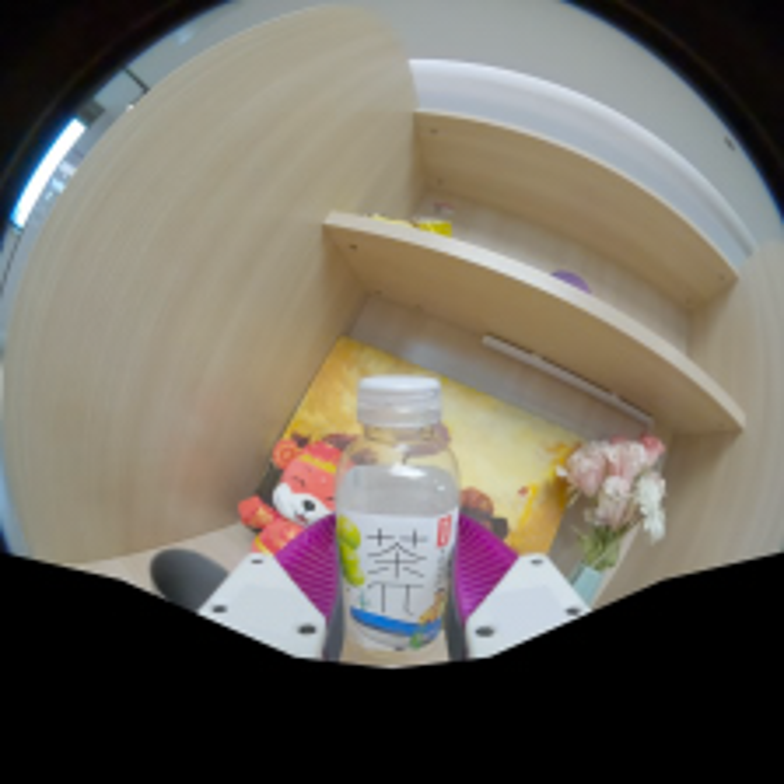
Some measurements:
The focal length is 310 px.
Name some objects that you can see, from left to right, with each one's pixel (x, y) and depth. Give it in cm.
- red and white plush toy: [306, 491], 38.1 cm
- yellow package: [435, 225], 36.0 cm
- wooden shelf: [456, 281], 38.9 cm
- yellow picture board: [509, 456], 46.7 cm
- light blue vase: [586, 582], 32.2 cm
- pink and white flower bouquet: [621, 477], 31.2 cm

